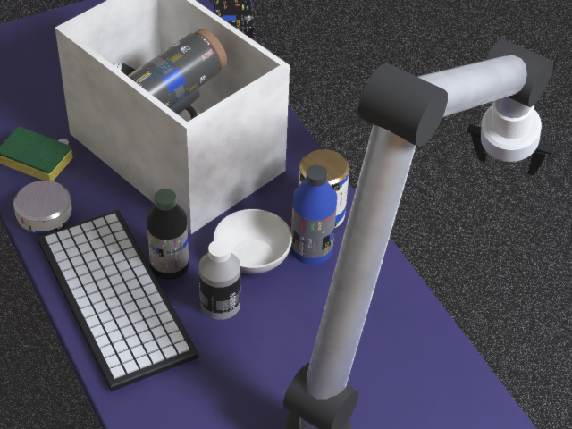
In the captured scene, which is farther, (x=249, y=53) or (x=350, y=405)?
(x=249, y=53)

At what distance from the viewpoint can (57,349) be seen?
279.8cm

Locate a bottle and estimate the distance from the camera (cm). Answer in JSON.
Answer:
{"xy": [314, 217], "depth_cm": 171.5}

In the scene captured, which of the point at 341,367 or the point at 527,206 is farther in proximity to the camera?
the point at 527,206

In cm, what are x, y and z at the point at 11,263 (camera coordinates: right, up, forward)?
(-68.0, -12.1, 297.0)

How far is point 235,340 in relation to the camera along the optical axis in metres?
1.691

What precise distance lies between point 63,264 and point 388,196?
2.063ft

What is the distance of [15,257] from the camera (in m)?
2.982

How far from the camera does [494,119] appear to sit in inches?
64.61

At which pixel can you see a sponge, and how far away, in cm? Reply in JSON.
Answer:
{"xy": [35, 154], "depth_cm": 189.2}

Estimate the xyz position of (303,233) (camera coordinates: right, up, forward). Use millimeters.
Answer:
(25, -28, 1746)

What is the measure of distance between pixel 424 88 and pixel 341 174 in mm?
527

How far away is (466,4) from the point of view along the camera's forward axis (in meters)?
3.733

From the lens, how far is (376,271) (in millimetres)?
1381

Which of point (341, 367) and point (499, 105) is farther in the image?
point (499, 105)

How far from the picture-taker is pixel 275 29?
3619 millimetres

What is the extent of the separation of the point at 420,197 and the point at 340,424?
170.4cm

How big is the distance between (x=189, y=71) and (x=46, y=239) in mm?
331

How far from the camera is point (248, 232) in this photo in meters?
1.816
